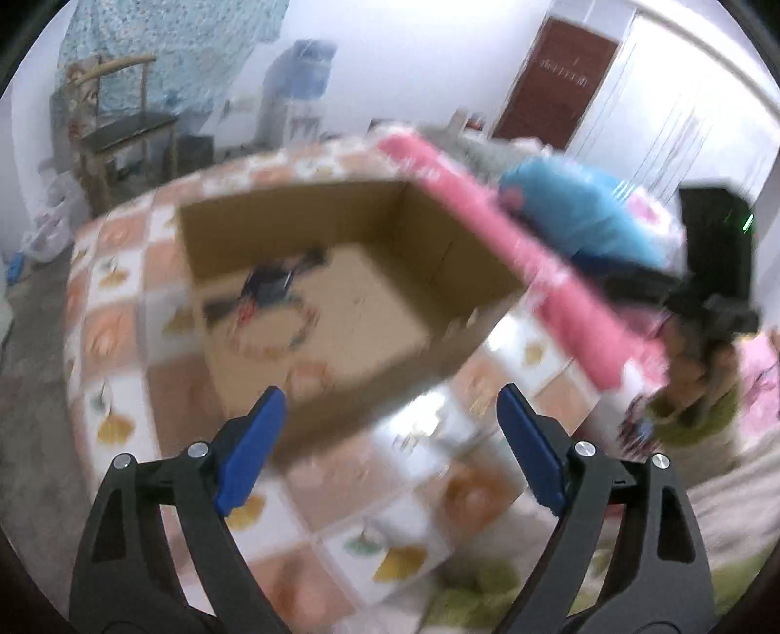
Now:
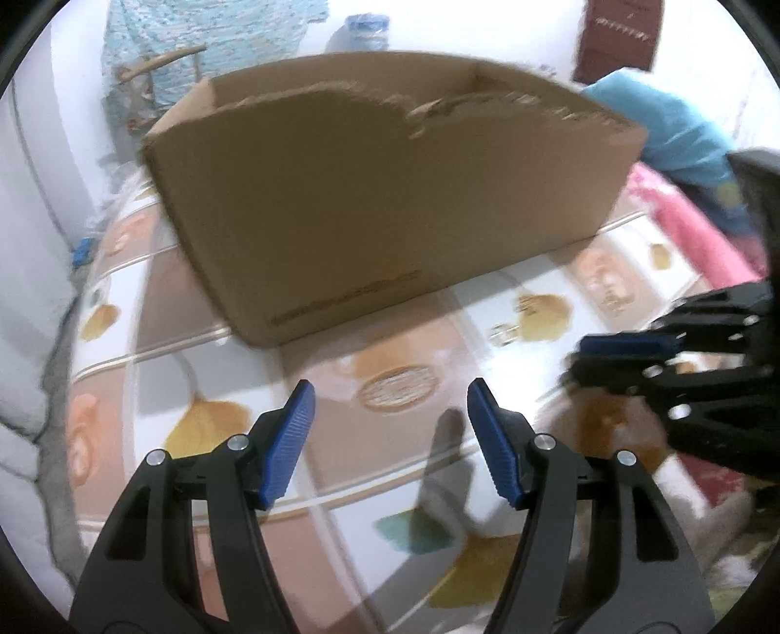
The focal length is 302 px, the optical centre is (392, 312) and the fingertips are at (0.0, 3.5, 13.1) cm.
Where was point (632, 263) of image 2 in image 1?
[505, 364]
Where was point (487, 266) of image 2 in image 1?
[395, 387]
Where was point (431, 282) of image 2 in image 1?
[357, 405]
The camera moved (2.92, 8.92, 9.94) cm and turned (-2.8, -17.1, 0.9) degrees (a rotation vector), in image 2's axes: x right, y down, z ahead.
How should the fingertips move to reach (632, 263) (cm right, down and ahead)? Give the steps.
In image 1: (505, 364)
Lens distortion: too large to triangulate
Depth ≈ 20.3 cm
Right of the camera ≈ 21.3 cm
Down from the camera ≈ -4.3 cm
From the fingertips = (right, down, depth) - fingertips = (21.3, -4.3, 20.3) - (0.0, 3.5, 13.1) = (21.3, -7.8, 7.2) cm
Would closing now pinch that exact spot? no
